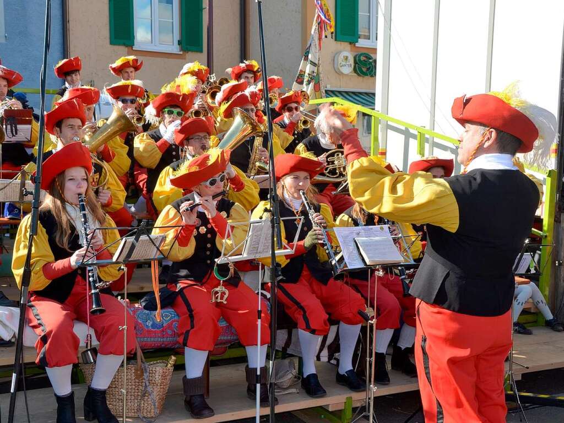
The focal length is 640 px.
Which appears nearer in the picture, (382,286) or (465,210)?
(465,210)

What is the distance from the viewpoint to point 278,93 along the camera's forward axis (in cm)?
830

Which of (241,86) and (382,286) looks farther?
(241,86)

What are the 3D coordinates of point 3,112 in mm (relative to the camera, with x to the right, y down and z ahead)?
(-2202, -782, 5086)

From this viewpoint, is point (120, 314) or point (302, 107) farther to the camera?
point (302, 107)

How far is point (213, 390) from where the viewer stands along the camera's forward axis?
171 inches

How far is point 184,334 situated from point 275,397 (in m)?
0.78

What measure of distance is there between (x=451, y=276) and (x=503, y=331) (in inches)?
14.7

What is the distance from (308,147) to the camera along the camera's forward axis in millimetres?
6613

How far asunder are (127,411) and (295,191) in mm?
1910

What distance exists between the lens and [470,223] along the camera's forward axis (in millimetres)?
2857

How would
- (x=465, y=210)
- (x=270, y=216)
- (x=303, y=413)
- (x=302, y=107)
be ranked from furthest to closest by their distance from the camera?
(x=302, y=107) > (x=303, y=413) > (x=270, y=216) > (x=465, y=210)

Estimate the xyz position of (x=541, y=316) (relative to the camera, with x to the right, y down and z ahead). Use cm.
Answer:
(252, 102, 623)

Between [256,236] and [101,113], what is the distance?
14.3 ft

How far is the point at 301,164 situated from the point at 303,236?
53 cm

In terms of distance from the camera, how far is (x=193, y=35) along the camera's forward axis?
1184 cm

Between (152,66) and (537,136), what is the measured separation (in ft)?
31.2

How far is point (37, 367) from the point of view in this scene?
14.4 feet

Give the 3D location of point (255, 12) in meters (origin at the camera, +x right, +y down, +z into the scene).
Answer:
(-0.52, -3.90, 12.62)

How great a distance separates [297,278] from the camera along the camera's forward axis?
15.3ft

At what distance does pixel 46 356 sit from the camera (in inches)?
139

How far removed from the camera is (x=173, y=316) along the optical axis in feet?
13.6

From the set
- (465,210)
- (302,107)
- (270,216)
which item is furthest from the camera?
(302,107)
